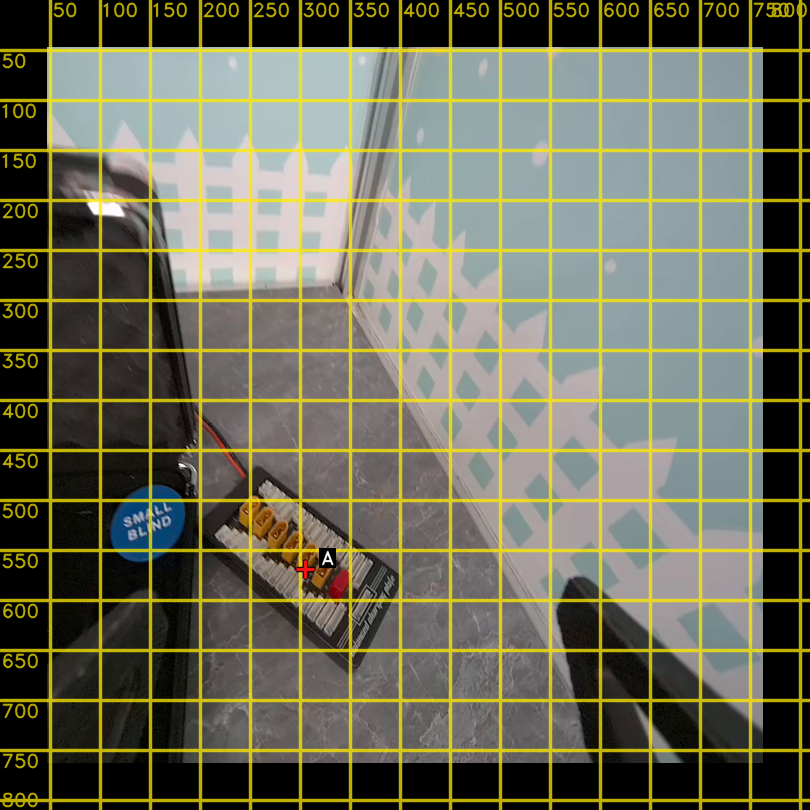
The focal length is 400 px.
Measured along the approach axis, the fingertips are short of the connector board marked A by 164 millimeters.
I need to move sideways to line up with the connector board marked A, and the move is 40 millimeters left.
